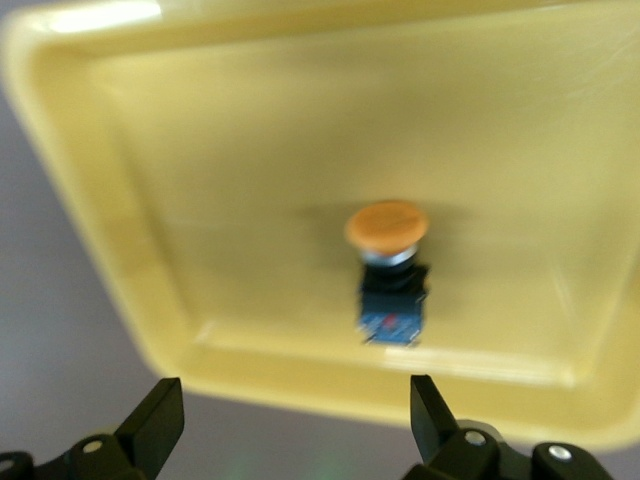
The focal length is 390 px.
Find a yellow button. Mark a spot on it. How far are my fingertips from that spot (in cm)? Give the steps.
Where the fingertips would meet: at (296, 382), depth ≈ 16.4 cm
Yellow button: at (385, 227), depth ≈ 19.7 cm
Forward = object depth - fingertip depth = 19.7 - 16.4 = 3.3 cm
Right of the fingertips ≈ 4.3 cm
Down from the fingertips ≈ -6.7 cm
Straight-line distance = √(forward² + right² + down²) = √(3.3² + 4.3² + (-6.7)²) = 8.6 cm
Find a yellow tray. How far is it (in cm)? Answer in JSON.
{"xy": [212, 137], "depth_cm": 21.4}
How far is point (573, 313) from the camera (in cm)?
22.1
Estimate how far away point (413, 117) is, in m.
0.183
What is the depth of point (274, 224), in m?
0.236
